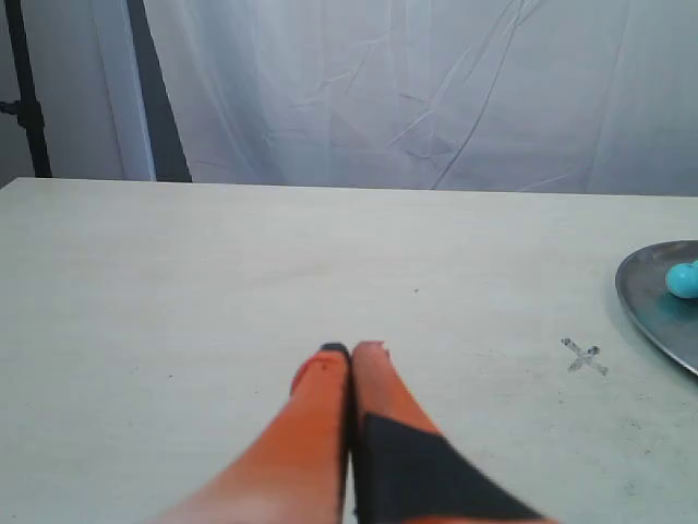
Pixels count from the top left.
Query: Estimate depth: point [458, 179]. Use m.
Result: 0.846 m.
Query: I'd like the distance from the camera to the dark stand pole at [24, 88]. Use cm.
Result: 75.8 cm.
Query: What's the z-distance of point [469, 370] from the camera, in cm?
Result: 40.7 cm.
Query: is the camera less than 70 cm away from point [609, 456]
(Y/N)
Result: Y.
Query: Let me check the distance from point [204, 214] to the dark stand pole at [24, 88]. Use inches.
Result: 14.3 in.
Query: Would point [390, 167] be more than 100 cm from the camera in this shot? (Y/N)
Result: N.
